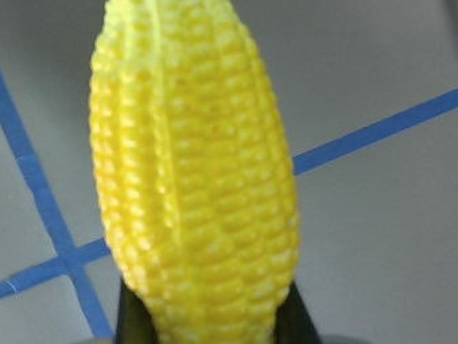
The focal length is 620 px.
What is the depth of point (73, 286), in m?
0.32
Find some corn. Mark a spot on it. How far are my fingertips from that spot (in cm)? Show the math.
Where the fingertips would meet: pixel (205, 310), depth ~ 16.0 cm
Corn: pixel (194, 177), depth ~ 13.1 cm
Ahead = object depth - fingertip depth = 13.1 - 16.0 = -2.9 cm
Right of the fingertips ~ -0.5 cm
Down from the fingertips ~ -3.8 cm
Distance = sqrt(ahead**2 + right**2 + down**2) = sqrt((-2.9)**2 + (-0.5)**2 + (-3.8)**2) = 4.8 cm
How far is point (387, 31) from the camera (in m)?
0.31
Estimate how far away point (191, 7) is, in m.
0.13
